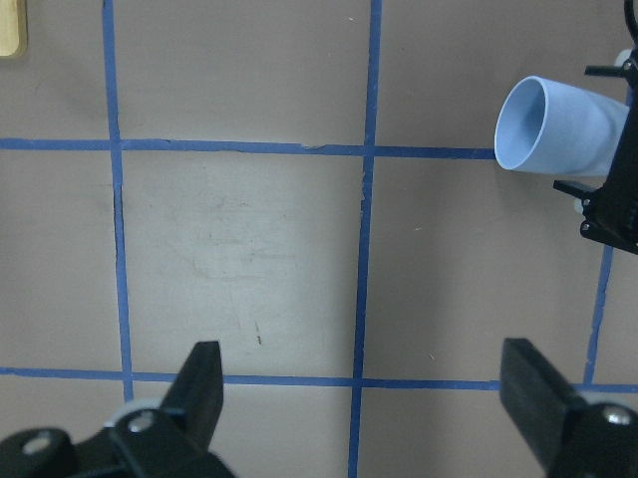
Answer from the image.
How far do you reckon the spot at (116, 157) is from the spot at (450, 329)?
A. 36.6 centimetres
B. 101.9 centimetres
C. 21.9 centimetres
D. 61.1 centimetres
A. 36.6 centimetres

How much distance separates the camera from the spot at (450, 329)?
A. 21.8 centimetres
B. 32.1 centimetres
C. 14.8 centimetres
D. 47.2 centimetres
D. 47.2 centimetres

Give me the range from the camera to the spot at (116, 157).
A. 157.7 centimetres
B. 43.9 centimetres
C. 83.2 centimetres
B. 43.9 centimetres

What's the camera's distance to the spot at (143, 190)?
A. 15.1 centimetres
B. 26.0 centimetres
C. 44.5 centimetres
C. 44.5 centimetres

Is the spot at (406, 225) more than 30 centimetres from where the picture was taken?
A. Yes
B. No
A. Yes

